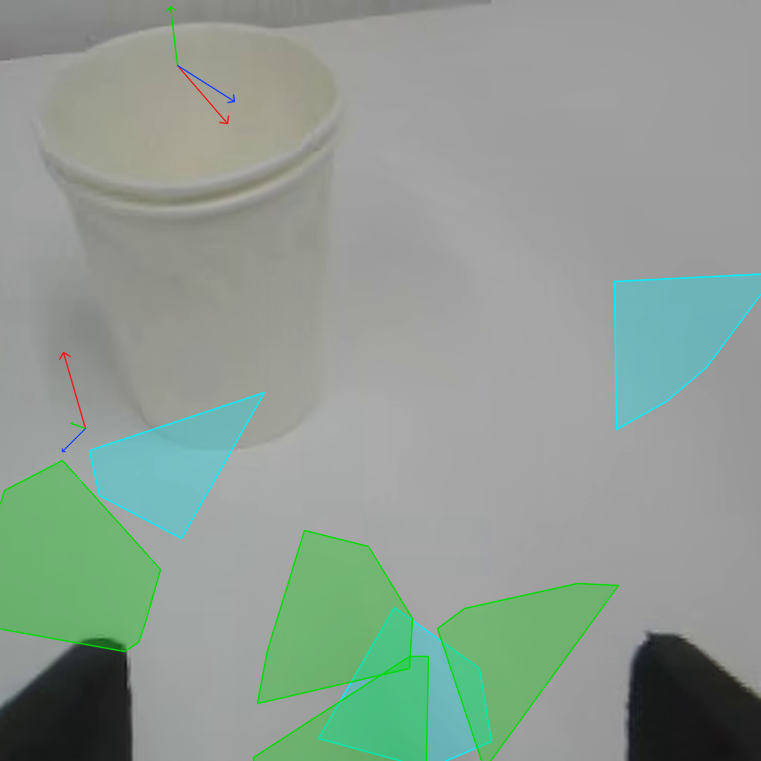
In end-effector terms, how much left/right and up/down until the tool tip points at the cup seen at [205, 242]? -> left: 36 mm / up: 42 mm
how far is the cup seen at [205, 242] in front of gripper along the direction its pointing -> 111 mm
